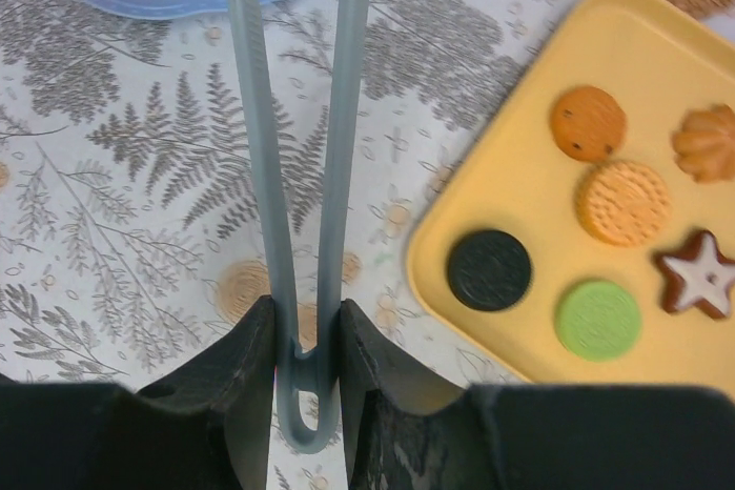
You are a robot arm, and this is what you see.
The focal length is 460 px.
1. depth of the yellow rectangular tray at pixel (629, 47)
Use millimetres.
263 millimetres
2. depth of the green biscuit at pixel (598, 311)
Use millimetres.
251 millimetres
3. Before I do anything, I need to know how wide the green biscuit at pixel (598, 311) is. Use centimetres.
4.6 centimetres
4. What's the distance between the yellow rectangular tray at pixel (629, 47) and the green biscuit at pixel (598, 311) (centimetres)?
15.6 centimetres
